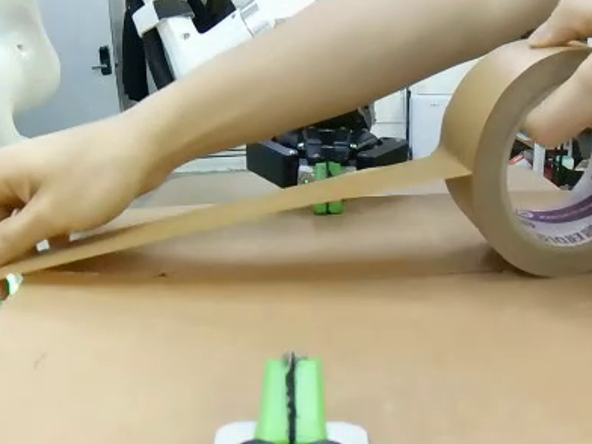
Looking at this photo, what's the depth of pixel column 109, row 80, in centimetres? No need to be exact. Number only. 356
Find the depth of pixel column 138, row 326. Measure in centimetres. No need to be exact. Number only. 22
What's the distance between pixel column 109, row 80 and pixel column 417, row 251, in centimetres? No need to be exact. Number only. 370
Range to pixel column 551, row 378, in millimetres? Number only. 170
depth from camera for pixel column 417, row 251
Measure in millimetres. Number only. 280
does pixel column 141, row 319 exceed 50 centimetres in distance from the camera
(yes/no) no
